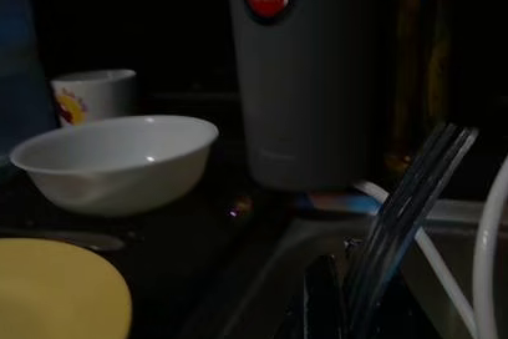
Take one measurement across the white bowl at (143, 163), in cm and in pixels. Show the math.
Actual size ≈ 12.5 cm
Endpoints: (33, 179), (208, 154)
Size in pixels = sqrt((208 - 33)^2 + (179 - 154)^2) = 177 px
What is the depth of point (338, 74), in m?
0.387
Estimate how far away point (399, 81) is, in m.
0.418
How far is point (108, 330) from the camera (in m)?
0.224
